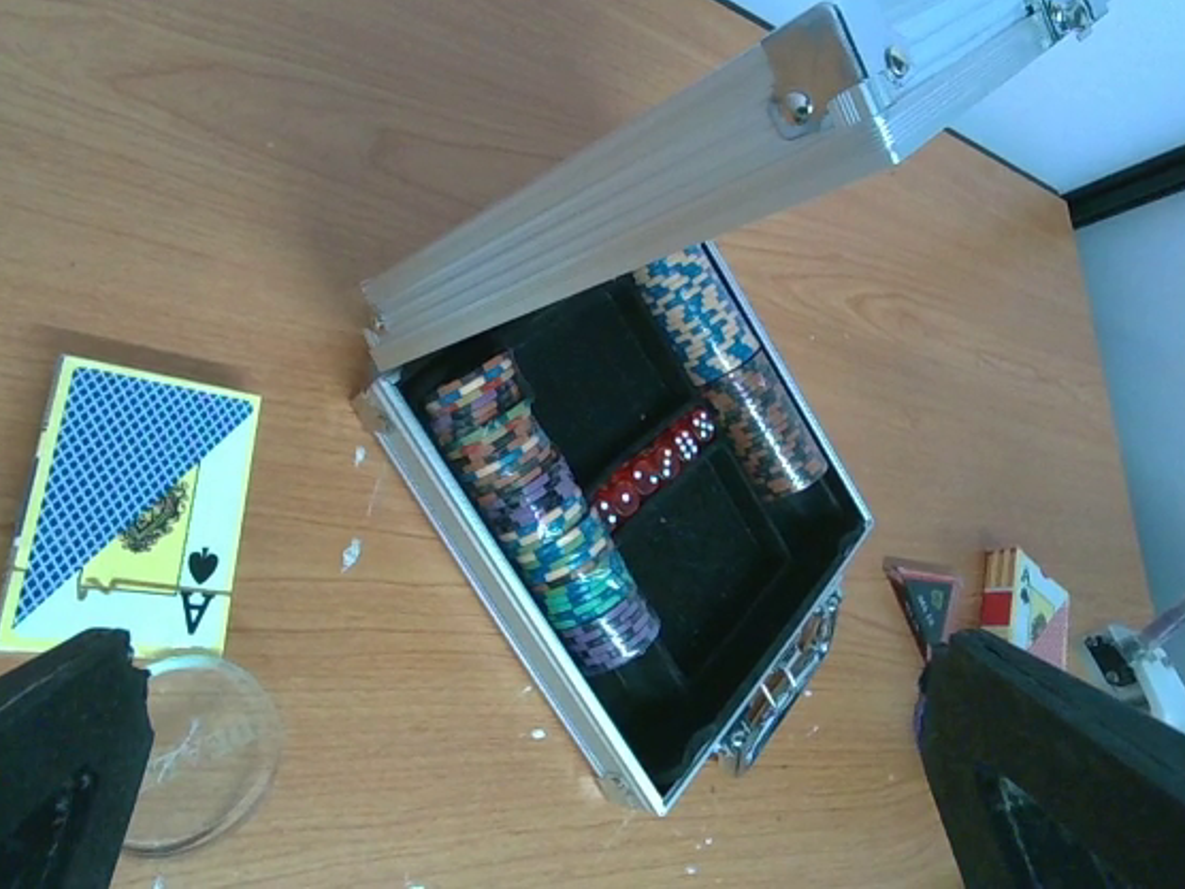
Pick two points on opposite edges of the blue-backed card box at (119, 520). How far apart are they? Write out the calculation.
True span: about 6.5 cm
Opposite edges: (25, 502), (239, 544)
Apparent span = sqrt((239 - 25)^2 + (544 - 502)^2) = 218 px
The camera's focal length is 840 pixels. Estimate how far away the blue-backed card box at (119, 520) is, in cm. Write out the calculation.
Depth = focal length * true span / apparent span = 840 * 6.5 / 218 = 25.0 cm
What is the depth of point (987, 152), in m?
0.753
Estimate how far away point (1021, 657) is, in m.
0.081
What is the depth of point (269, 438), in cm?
31.4
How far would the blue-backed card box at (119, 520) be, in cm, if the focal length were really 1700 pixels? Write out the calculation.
Depth = focal length * true span / apparent span = 1700 * 6.5 / 218 = 50.7 cm
